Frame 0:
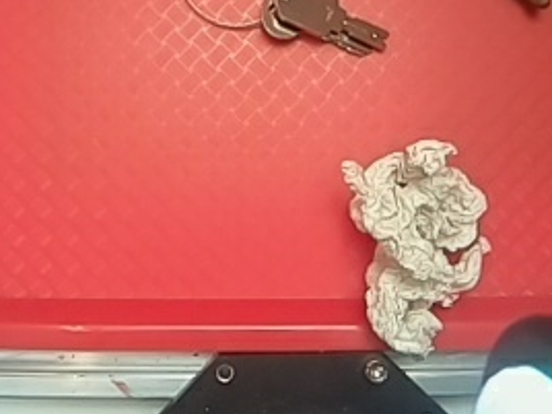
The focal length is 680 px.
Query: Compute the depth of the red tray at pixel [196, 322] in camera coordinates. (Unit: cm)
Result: Approx. 27.5 centimeters
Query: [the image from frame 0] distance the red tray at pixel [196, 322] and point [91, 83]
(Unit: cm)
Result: Approx. 10.9 centimeters
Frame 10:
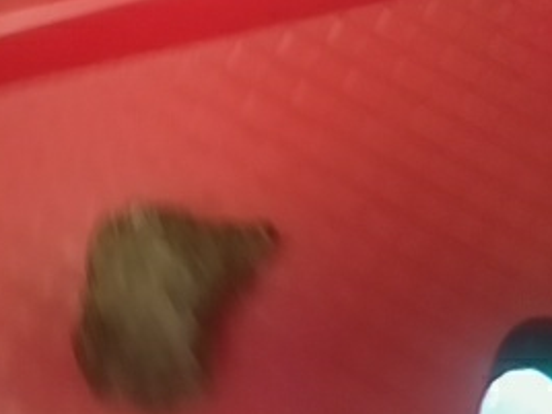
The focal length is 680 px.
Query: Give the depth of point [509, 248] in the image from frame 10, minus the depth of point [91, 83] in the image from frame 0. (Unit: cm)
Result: -13.2 centimeters
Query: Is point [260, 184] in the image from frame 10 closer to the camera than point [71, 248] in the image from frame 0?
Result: Yes
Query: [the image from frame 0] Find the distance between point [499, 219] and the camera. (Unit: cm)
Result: Approx. 29.6 centimeters
